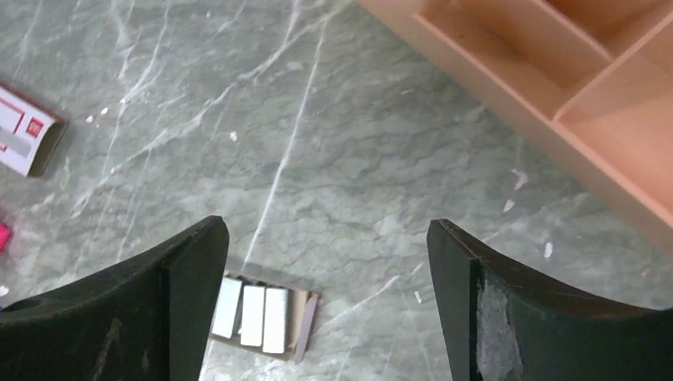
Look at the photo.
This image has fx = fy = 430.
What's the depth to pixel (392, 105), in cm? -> Around 24.2 centimeters
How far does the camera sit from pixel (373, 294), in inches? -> Around 9.6 inches
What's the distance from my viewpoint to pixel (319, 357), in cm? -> Around 24.8 centimeters
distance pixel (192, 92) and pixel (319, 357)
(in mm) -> Around 172 millimeters
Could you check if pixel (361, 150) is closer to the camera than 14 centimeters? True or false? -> False
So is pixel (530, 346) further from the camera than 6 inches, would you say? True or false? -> False
